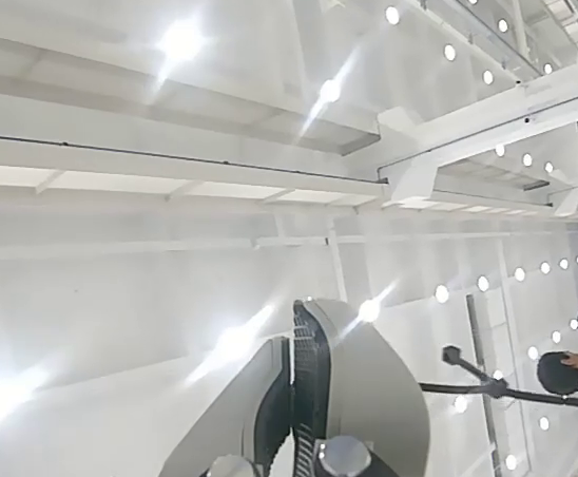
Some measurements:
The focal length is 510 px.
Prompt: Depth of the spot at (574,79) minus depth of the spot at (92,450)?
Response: ~1.69 m

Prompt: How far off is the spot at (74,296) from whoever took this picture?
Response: ~3.74 m

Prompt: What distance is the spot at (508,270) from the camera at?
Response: ~6.73 m

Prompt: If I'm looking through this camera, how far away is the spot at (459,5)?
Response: ~6.21 m

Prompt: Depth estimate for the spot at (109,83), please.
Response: ~3.93 m

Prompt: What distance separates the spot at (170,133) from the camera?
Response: ~4.21 m

